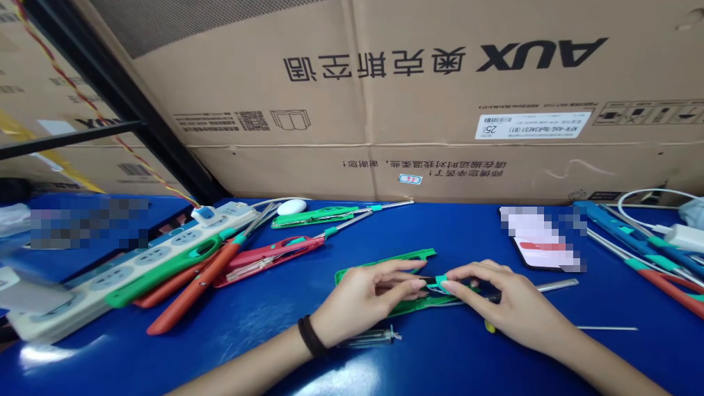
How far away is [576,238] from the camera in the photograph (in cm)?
31.0

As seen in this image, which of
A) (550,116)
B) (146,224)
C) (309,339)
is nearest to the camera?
(309,339)

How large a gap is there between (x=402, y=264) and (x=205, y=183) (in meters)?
0.49

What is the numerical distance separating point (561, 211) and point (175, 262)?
621mm

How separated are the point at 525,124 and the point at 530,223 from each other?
0.755 ft

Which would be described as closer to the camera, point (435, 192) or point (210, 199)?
point (435, 192)

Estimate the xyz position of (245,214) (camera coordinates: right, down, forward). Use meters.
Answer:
(-0.197, 0.040, 0.460)

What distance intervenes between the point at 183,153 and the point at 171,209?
20.1 centimetres

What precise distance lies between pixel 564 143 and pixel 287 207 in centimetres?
50.5

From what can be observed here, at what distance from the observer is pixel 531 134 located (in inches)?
11.43

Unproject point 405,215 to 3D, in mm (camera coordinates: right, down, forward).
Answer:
(108, 45, 437)

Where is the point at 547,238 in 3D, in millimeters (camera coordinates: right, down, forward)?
(330, 91, 338)

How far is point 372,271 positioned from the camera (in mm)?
243

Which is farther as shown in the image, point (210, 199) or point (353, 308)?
point (210, 199)

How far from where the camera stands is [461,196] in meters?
0.42

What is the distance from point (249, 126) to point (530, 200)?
55.4 centimetres

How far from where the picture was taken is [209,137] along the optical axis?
1.458 feet

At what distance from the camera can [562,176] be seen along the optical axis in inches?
13.42

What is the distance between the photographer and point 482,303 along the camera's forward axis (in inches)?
8.34

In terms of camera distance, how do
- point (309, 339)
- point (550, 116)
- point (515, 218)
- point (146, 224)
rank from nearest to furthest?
point (309, 339) < point (550, 116) < point (515, 218) < point (146, 224)

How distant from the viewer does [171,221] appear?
57.3 cm

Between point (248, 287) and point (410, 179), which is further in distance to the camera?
point (410, 179)

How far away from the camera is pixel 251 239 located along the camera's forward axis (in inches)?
16.99
